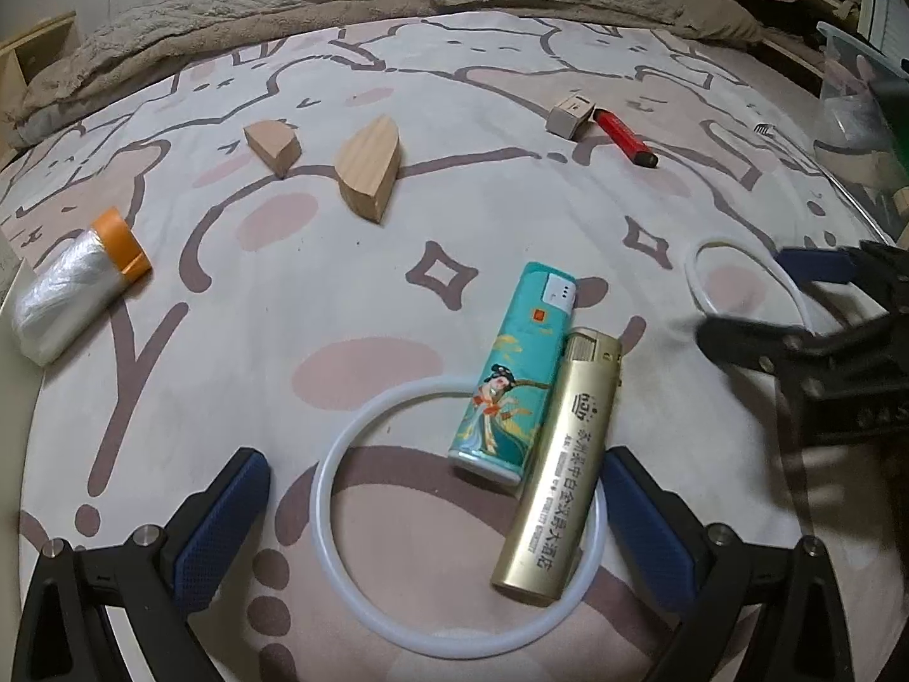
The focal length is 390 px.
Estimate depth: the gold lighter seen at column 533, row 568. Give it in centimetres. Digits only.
8.0
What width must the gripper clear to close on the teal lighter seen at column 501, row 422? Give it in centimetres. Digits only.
2.0
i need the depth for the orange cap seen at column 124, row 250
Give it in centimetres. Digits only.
14.3
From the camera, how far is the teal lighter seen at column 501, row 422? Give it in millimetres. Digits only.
101
